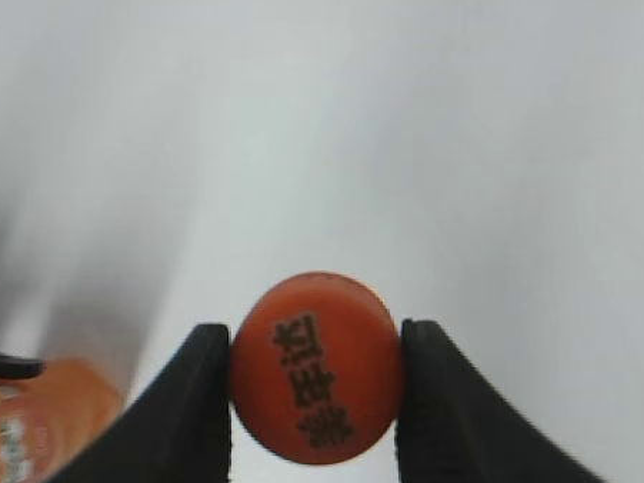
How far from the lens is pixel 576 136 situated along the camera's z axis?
1.402ft

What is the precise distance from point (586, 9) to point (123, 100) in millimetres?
292

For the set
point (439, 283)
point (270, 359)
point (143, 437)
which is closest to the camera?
point (143, 437)

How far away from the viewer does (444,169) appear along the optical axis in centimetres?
42.7

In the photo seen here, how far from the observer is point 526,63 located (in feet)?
1.415

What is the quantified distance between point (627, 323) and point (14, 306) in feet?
1.201

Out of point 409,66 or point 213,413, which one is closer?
point 213,413

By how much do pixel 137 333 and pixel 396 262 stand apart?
16.1 centimetres

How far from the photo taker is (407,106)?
1.413 ft

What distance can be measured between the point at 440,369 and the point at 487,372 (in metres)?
0.334

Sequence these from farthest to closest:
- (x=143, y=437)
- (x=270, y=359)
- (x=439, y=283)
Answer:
(x=439, y=283) → (x=270, y=359) → (x=143, y=437)

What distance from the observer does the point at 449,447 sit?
0.085m

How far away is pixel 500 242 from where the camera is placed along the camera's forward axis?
42.3cm

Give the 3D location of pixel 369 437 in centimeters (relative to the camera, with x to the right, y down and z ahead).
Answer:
(0.7, 3.1, 11.0)

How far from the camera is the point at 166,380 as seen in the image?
3.80 inches

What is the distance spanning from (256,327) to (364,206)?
319mm

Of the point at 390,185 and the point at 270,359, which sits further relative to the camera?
the point at 390,185

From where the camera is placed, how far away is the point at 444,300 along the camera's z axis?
421 mm

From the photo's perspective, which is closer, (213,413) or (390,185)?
(213,413)

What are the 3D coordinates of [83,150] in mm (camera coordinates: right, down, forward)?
(-147, -56, 432)

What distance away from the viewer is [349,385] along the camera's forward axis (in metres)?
0.107

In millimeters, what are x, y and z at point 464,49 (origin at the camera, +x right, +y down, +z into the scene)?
(88, -119, 433)

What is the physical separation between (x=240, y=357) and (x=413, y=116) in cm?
34.0
